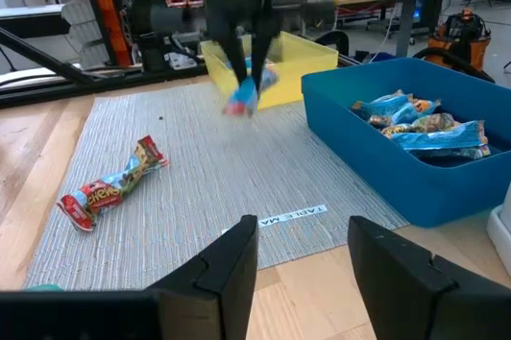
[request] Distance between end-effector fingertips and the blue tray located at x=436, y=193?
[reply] 6.8 inches.
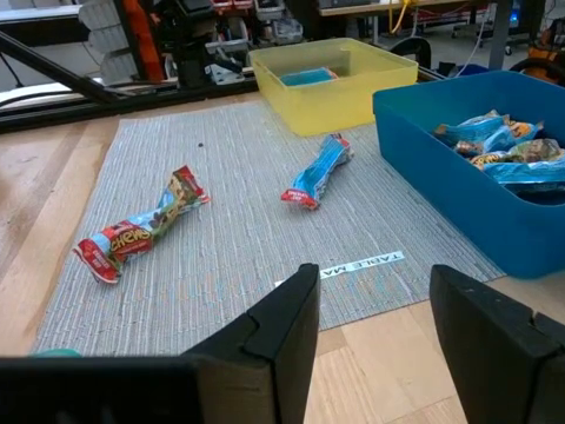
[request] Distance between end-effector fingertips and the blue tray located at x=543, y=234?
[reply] 6.8 inches.
